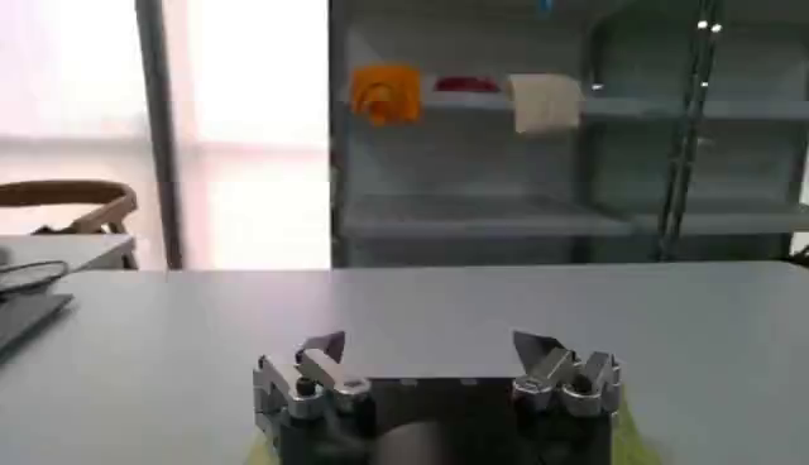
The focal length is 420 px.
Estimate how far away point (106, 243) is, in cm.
72.9
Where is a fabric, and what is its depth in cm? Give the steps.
Position in the image: (386, 89)
Edge pixels: (352, 94), (419, 94)
Size in pixels = 419 - 352 = 67 px
True size ~ 17.6 cm
Distance from the camera = focal length * true size / size in pixels = 420 * 17.6 / 67 = 110.3 cm
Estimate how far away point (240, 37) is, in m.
1.553
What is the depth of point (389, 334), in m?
0.448
